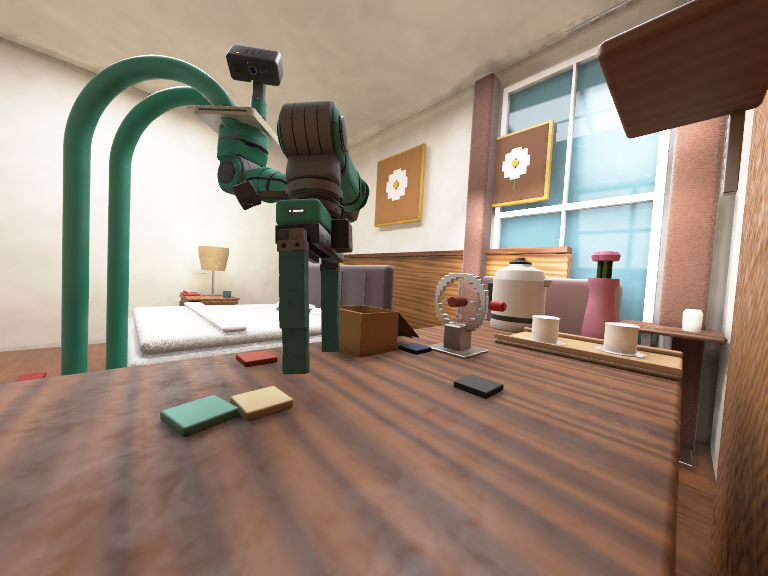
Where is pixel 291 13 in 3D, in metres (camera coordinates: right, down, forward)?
(-0.737, -2.186, 2.237)

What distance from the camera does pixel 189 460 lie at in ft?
0.88

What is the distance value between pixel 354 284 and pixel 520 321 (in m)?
2.10

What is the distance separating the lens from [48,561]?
171 millimetres

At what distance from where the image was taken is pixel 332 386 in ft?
1.51

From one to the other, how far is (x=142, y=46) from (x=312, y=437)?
4.05 metres

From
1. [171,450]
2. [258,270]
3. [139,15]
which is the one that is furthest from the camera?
[258,270]

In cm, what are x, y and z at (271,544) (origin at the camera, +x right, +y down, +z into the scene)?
(-7.6, 17.3, 18.9)

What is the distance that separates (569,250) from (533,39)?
1808 millimetres

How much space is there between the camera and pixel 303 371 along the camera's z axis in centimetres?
26.7

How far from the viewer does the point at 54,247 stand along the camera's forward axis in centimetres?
294.7

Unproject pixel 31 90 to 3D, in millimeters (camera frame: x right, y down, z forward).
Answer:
(-3490, -1955, 2781)

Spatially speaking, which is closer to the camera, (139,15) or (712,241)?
(712,241)

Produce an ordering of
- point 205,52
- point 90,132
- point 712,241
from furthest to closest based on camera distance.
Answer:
point 205,52
point 712,241
point 90,132

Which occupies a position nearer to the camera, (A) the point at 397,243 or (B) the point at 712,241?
(B) the point at 712,241

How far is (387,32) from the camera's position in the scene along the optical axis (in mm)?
2363

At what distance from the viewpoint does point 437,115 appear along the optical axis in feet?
10.70

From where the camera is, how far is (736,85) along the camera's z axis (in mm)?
489

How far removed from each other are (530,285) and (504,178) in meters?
1.91

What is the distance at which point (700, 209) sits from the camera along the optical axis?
161.2 cm

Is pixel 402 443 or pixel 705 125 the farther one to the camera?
pixel 705 125

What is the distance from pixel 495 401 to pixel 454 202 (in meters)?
2.93

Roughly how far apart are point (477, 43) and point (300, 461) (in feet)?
10.68
